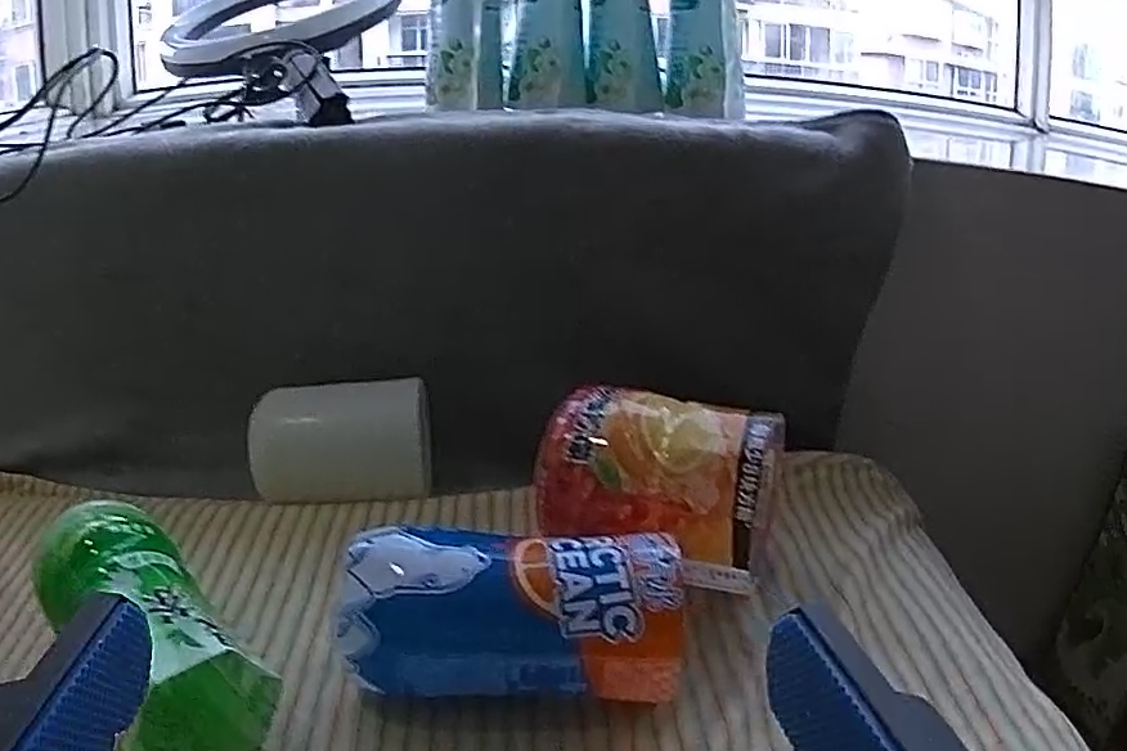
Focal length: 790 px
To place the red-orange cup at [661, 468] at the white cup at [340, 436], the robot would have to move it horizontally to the left in the image.
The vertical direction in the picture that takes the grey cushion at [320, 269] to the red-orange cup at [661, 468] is down.
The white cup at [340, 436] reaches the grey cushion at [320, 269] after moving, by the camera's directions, 14 millimeters left, 92 millimeters up and 15 millimeters forward.
